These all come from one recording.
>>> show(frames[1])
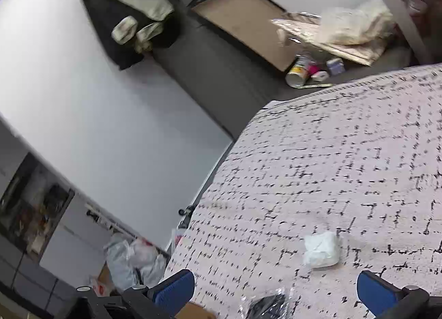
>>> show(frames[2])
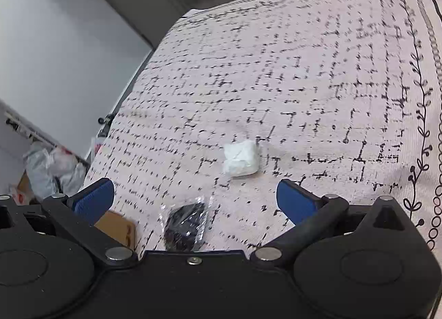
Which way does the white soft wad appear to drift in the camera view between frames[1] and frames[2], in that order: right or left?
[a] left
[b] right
[a] left
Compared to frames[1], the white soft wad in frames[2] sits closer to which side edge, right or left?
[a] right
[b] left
[b] left
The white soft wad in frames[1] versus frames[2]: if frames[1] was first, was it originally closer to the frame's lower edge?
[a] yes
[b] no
[a] yes
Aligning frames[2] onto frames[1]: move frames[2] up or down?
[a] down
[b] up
[a] down
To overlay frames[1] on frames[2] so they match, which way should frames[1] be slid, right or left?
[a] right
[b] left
[b] left
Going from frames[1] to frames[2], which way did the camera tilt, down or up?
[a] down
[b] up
[a] down
